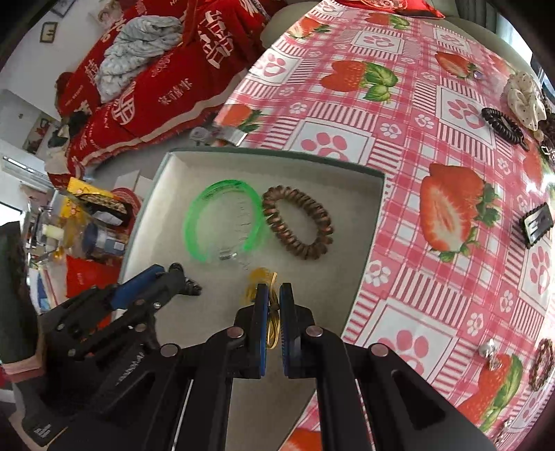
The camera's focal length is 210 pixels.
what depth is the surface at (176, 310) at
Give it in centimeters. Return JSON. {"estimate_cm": 18.1}
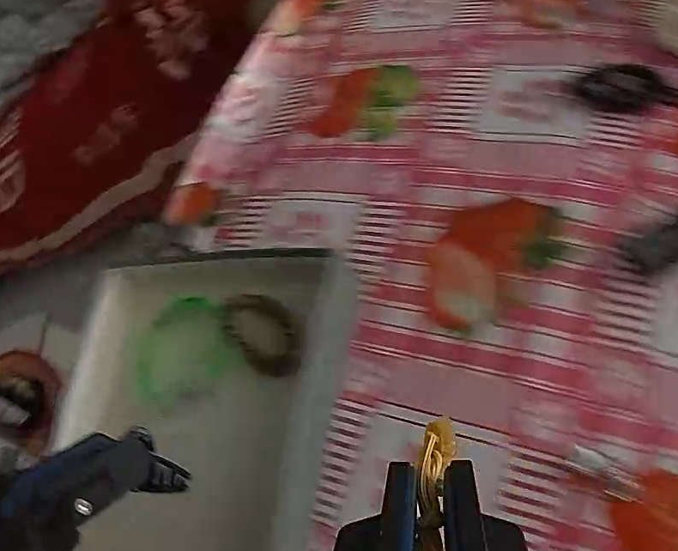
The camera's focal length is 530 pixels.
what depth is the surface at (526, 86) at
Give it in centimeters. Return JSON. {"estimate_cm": 32.0}
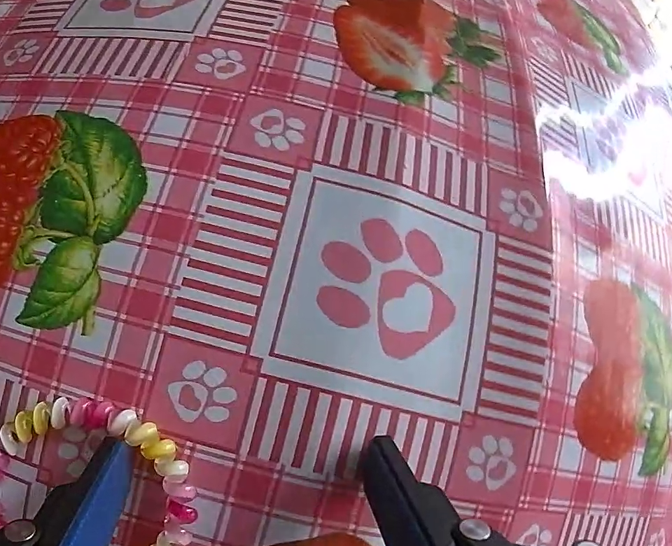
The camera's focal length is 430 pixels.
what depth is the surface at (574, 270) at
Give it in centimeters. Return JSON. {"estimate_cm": 15.9}
